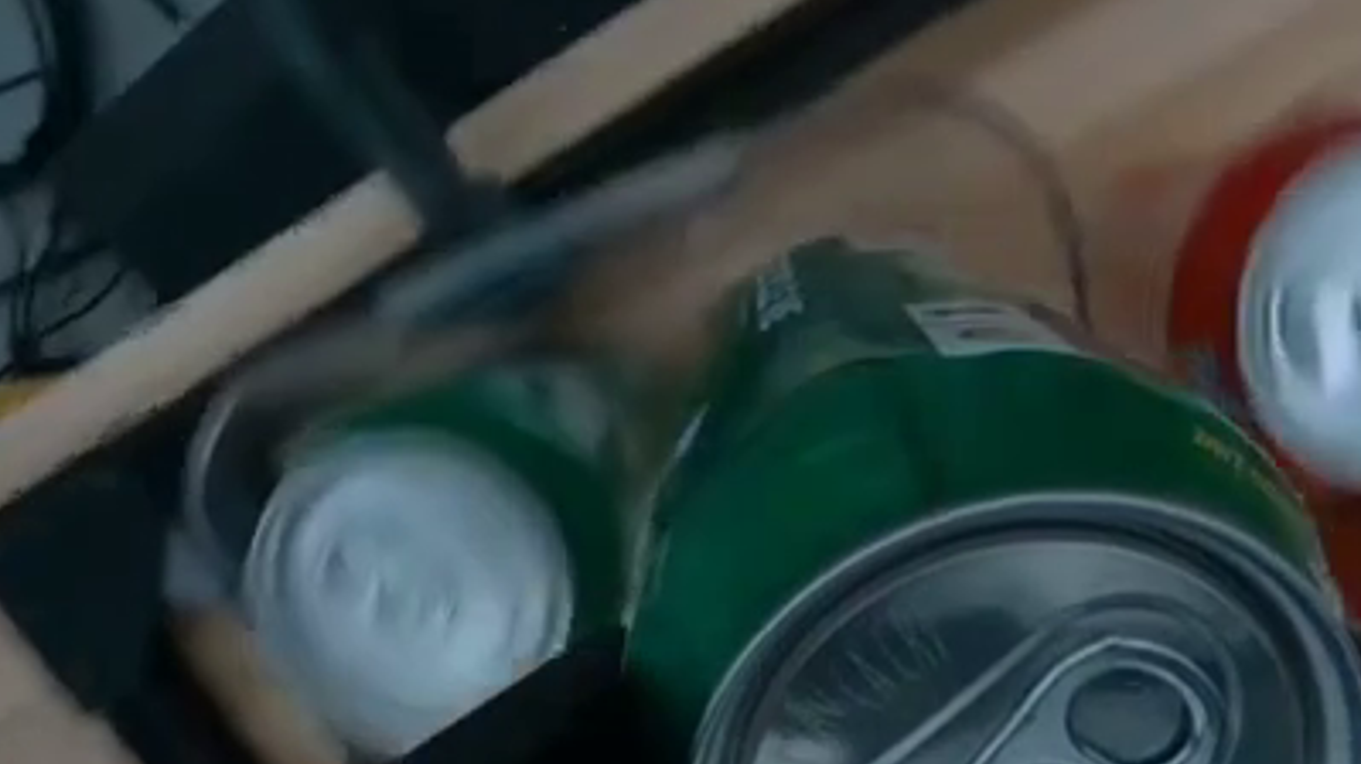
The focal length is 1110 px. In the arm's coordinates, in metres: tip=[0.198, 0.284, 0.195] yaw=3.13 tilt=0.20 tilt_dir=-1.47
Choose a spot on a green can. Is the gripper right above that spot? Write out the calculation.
Green can: pixel (994, 666)
Where the gripper would land: (949, 683)
Error right in the picture ≈ 0.002 m
Error up in the picture ≈ 0.009 m
Picture right, in the arm's axes = (cos(yaw), sin(yaw)) = (cos(3.13), sin(3.13)) = (-1.000, 0.012)
Picture up, in the arm's axes = (-sin(yaw), cos(yaw)) = (-0.012, -1.000)
Move = error right × picture right + error up × picture up = 0.002 × (-1.000, 0.012) + 0.009 × (-0.012, -1.000) = (-0.002, -0.009) m
Target = tip + move = (0.198, 0.284) + (-0.002, -0.009) = (0.196, 0.275) m
Length of the move = √((-0.002)² + (-0.009)²) = 0.009 m
Lined up (within 0.02 m)? 0.009 < 0.02, so yes
